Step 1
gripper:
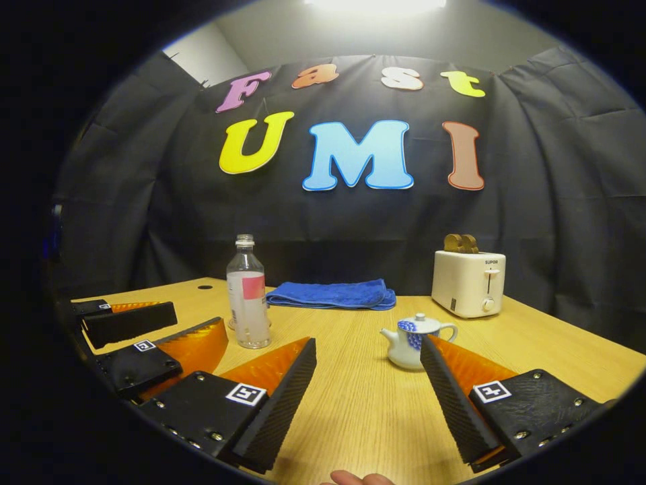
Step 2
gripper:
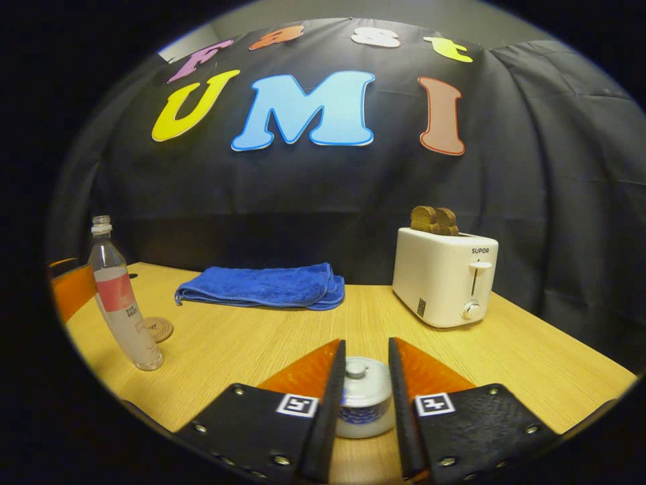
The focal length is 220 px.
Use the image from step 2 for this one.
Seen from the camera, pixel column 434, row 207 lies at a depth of 48.1 centimeters.
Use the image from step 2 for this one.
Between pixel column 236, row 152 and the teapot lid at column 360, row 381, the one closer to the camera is the teapot lid at column 360, row 381.
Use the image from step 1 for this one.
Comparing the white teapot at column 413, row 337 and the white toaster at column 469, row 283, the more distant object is the white toaster.
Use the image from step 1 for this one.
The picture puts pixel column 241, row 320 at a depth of 29.3 centimeters.
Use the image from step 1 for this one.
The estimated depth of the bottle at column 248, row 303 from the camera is 29.4 centimeters.
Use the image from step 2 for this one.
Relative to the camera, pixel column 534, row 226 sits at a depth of 37.2 centimeters.
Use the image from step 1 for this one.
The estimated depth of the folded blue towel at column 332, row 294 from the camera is 56.2 centimeters.
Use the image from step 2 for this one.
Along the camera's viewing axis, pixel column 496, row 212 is 45.3 centimeters out.
